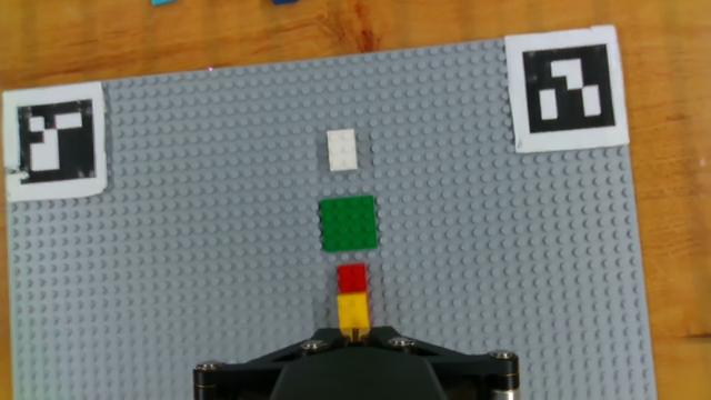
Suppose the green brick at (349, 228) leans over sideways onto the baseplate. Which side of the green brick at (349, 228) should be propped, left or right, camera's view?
Left.
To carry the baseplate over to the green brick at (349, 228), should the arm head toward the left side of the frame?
No.
